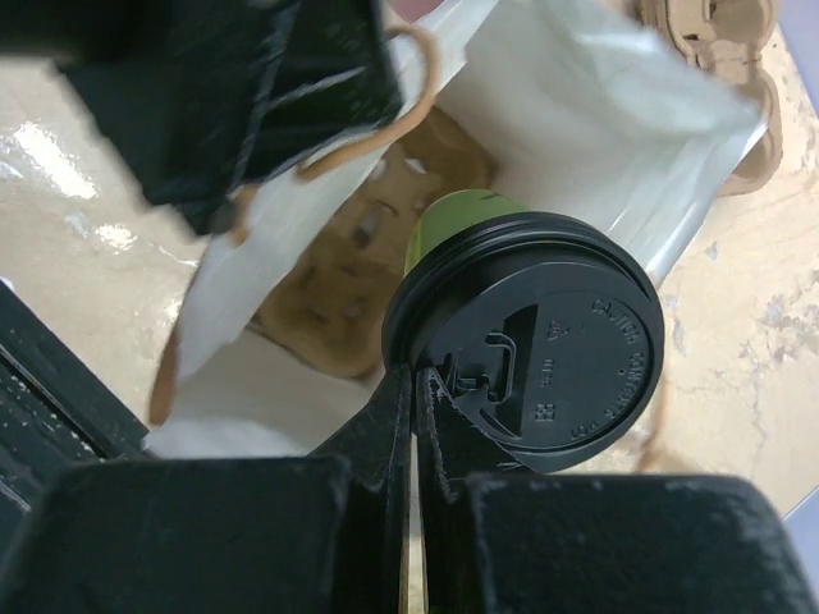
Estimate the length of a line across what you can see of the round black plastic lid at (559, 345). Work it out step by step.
Actual span ≈ 8.0 cm
Edge pixels: (431, 252), (643, 406)
Apparent span = √((643 − 431)² + (406 − 252)²) = 262 px
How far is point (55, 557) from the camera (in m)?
0.030
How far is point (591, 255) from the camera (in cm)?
14.0
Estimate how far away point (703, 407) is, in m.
0.544
